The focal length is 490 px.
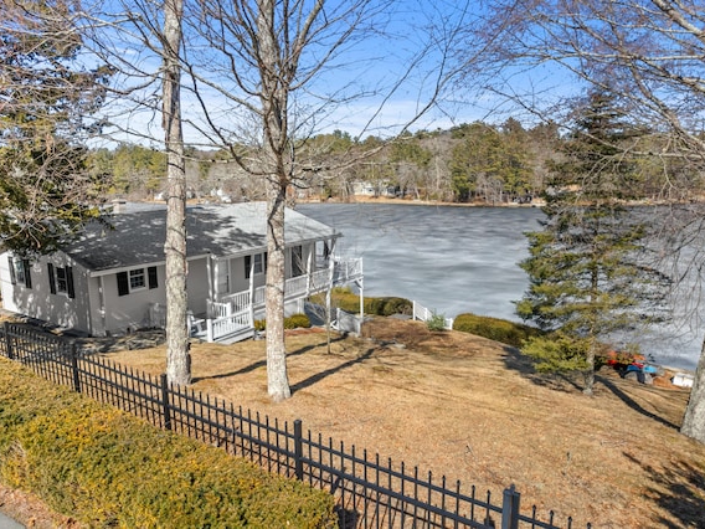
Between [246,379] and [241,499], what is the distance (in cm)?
653

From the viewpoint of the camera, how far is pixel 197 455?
472 centimetres

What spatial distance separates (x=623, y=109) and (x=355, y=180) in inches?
196

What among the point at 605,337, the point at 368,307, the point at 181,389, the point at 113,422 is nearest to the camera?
the point at 113,422

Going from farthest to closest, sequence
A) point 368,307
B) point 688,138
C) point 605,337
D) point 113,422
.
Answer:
point 368,307, point 605,337, point 688,138, point 113,422

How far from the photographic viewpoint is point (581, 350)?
490 inches

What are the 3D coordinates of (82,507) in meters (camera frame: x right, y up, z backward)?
(-2.59, -2.33, -4.70)

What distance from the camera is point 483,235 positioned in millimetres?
51403

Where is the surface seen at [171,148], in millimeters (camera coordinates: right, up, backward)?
(-3226, 2073, -8735)

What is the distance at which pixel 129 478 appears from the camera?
174 inches

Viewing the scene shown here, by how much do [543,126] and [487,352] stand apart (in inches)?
479

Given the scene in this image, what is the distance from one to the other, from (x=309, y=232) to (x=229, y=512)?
1901 centimetres

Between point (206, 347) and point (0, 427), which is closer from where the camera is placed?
point (0, 427)

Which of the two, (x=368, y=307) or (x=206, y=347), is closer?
(x=206, y=347)

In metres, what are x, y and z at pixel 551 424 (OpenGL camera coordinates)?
(3.66, -2.93, -8.96)

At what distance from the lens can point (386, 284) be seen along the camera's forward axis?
1237 inches

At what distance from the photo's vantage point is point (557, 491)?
20.1 feet

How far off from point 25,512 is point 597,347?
1212 centimetres

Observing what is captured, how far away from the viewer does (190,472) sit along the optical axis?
439 cm

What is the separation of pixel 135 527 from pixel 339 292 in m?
23.5

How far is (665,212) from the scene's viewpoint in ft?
28.2

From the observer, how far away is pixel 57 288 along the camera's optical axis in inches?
651

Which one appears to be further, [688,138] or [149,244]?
[149,244]
